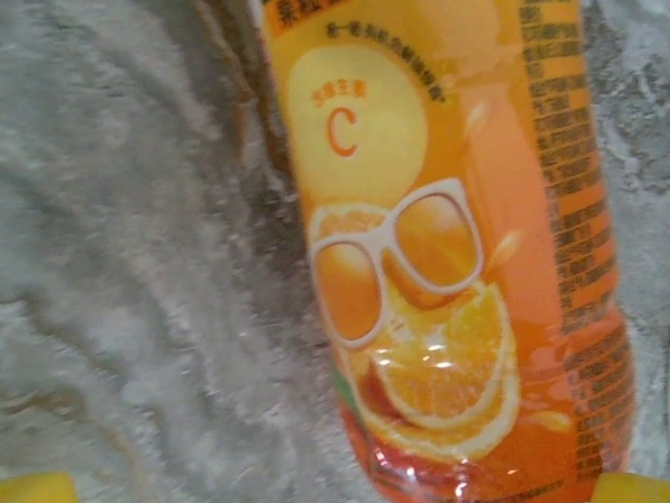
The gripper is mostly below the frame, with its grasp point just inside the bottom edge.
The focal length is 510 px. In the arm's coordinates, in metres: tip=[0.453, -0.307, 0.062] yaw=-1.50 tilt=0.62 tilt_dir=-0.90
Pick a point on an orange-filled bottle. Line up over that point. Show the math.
Orange-filled bottle: at (436, 111)
Going straight down, the gripper lands at: (252, 435)
Gap right in the picture: about 0.006 m
Gap up in the picture: about 0.064 m
Picture right, in the arm's axes = (cos(yaw), sin(yaw)) = (cos(-1.50), sin(-1.50)) = (0.071, -0.997)
Picture up, in the arm's axes = (-sin(yaw), cos(yaw)) = (0.997, 0.071)
Move = gap right * picture right + gap up * picture up = 0.006 * (0.071, -0.997) + 0.064 * (0.997, 0.071) = (0.064, -0.001) m
New position = tip + move = (0.453, -0.307) + (0.064, -0.001) = (0.517, -0.308) m
Length of the move = sqrt(0.064^2 + (-0.001)^2) = 0.064 m
Lined up already (within 0.02 m)? 0.064 >= 0.02, so no
